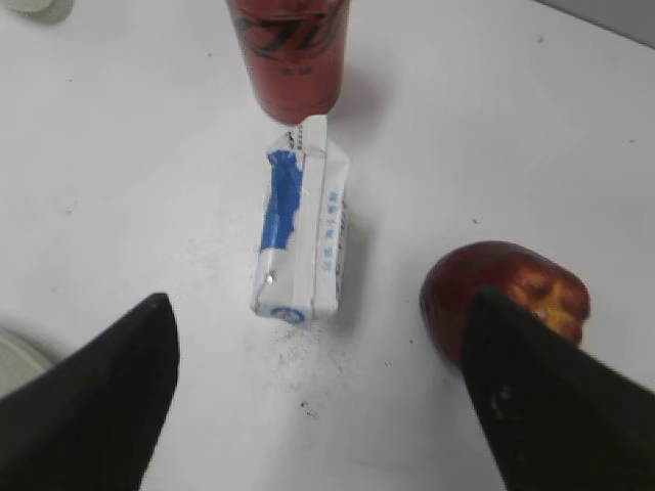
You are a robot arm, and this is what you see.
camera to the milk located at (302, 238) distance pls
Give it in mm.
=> 173 mm.
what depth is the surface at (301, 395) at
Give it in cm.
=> 26.5 cm.
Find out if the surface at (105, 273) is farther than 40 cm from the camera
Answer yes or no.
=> No.
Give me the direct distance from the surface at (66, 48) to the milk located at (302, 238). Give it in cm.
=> 21.6 cm.
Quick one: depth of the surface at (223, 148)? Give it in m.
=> 0.284 m.
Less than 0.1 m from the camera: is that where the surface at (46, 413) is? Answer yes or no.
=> Yes.
